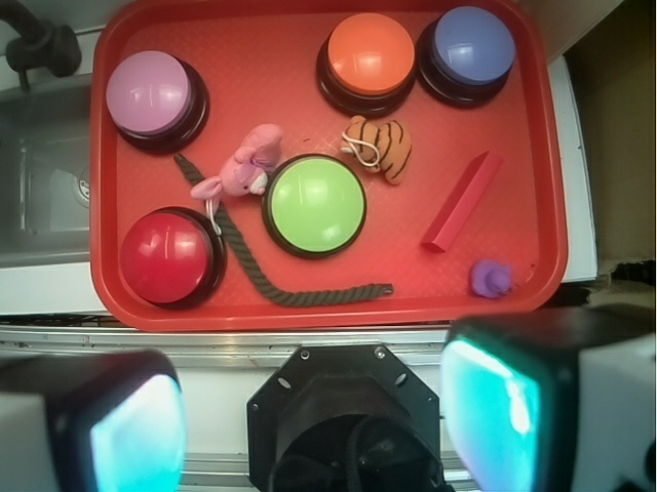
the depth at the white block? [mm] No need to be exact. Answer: not in view
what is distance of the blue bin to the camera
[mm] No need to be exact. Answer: not in frame
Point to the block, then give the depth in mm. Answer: column 460, row 202, 273 millimeters
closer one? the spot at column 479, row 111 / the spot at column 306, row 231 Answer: spot at column 306, row 231
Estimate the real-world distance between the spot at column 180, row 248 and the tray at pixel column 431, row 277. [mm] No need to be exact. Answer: 213
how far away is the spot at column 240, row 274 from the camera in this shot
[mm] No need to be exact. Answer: 295
